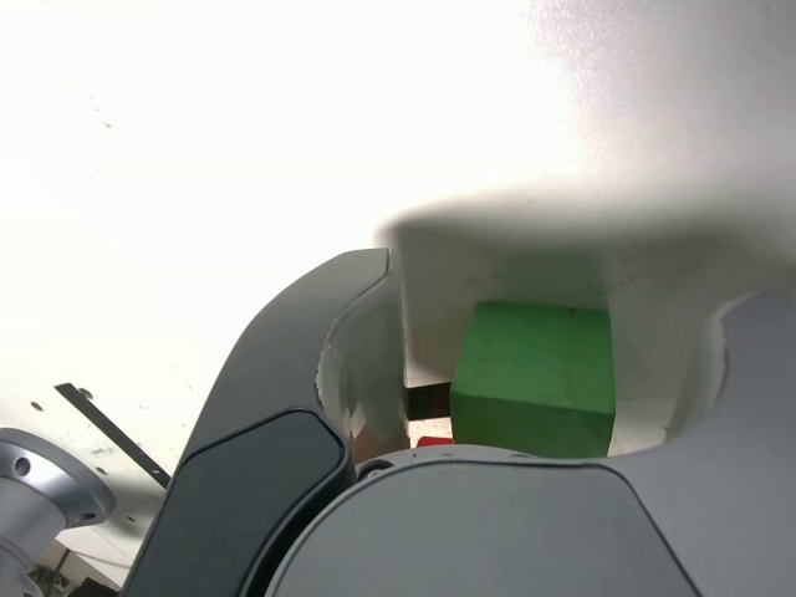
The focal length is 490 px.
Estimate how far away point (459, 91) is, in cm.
11.8
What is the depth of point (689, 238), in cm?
12.3
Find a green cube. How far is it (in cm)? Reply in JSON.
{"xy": [536, 373], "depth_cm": 12.6}
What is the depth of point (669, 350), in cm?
14.4
